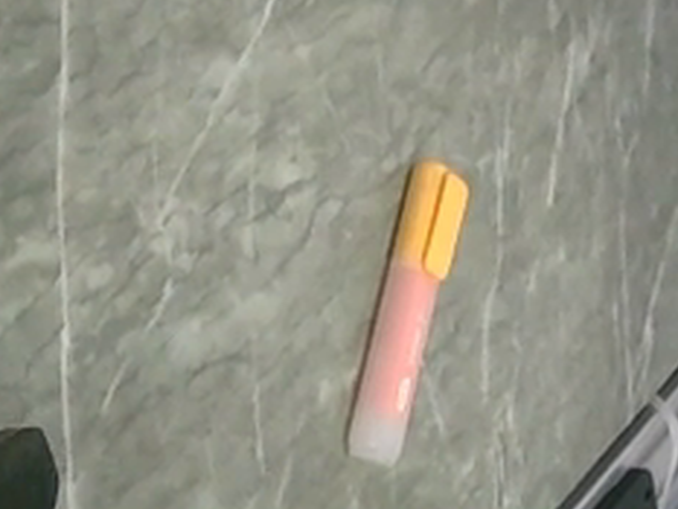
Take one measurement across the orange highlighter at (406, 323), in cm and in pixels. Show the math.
Physical size ~ 11.5 cm
Opposite edges: (374, 460), (444, 166)
Size in pixels = sqrt((444 - 374)**2 + (460 - 166)**2) = 302 px
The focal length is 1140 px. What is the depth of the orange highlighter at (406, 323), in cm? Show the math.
Depth = focal length * physical size / size in pixels = 1140 * 11.5 / 302 = 43.4 cm
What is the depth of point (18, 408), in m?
0.30
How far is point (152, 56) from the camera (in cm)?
33.8
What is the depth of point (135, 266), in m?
0.34
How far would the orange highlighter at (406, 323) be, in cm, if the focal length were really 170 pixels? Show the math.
Depth = focal length * physical size / size in pixels = 170 * 11.5 / 302 = 6.5 cm
